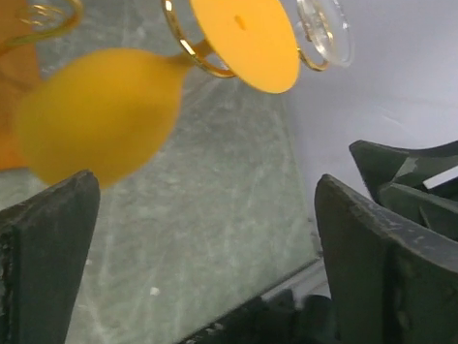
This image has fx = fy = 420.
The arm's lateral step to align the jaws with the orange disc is 0.5 in right.
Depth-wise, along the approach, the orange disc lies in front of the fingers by 3.2 in.
